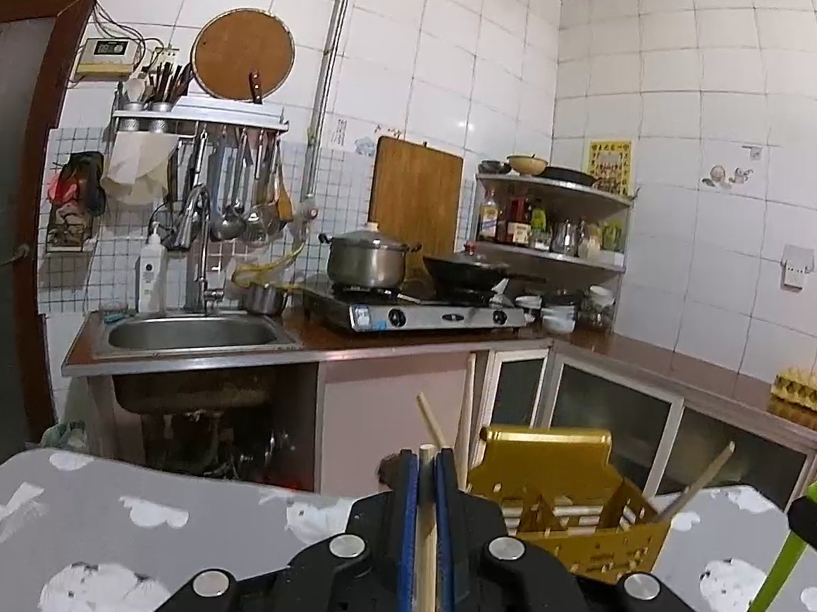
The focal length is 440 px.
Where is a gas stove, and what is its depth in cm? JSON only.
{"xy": [340, 306], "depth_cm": 116.3}
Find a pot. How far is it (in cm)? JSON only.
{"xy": [368, 258], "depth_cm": 124.6}
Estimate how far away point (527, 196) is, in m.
1.888
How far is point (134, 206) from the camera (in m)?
1.097
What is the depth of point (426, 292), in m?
1.574
